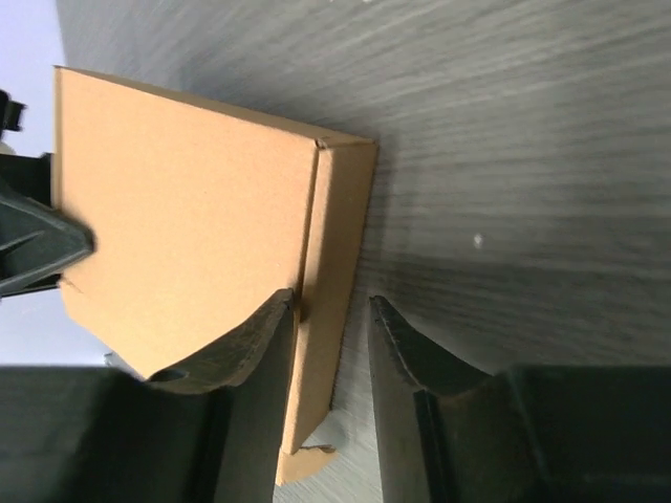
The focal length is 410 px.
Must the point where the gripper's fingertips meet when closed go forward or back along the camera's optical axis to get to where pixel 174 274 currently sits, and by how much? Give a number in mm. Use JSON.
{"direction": "forward", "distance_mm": 41}

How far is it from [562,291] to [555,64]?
0.185 ft

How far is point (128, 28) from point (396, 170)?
345 millimetres

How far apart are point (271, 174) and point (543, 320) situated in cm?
9.5

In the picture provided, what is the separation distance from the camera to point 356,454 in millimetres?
186

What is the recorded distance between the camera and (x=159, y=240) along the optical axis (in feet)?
0.633

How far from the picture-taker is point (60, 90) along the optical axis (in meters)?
0.228

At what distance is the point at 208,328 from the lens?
18.2 centimetres

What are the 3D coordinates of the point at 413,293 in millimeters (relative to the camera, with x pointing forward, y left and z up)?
(146, -27, -15)

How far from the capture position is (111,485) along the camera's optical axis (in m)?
0.033

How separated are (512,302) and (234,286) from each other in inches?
4.06

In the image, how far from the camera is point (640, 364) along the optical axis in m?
0.096

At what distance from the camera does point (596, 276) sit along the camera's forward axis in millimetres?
98

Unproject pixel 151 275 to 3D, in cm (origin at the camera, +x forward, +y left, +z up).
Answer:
(20.3, 9.2, -1.2)

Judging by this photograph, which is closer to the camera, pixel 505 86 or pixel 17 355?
pixel 505 86

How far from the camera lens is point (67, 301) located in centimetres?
27.5

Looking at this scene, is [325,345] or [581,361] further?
[325,345]

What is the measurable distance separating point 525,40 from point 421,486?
4.11 inches

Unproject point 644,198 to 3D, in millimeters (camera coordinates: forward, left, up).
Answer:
(89, -67, 11)

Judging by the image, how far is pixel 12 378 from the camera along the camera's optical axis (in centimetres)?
3.4

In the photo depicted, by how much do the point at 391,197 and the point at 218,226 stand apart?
6.9 cm

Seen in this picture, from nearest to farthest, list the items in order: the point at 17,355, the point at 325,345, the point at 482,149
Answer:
the point at 482,149 → the point at 325,345 → the point at 17,355

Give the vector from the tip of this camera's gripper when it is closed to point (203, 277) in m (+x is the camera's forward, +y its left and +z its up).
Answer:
(0.027, 0.054, 0.007)

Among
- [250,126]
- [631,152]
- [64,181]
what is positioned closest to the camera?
[631,152]

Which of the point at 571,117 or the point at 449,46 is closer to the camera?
the point at 571,117

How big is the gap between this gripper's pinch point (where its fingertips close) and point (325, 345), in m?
0.026

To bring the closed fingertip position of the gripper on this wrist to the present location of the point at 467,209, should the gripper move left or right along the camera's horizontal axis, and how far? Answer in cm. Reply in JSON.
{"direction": "right", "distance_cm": 4.2}
